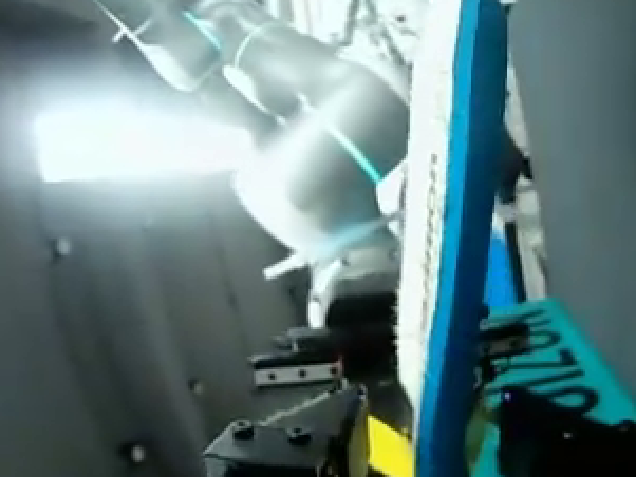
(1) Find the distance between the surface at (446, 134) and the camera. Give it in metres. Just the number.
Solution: 0.070
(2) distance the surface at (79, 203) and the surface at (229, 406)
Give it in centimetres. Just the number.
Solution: 214.4
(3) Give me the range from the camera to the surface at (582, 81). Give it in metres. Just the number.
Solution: 0.298
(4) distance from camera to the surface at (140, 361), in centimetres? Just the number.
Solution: 293.7
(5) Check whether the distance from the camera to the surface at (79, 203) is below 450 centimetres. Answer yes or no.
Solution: yes
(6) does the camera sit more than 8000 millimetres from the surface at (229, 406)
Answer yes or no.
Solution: no
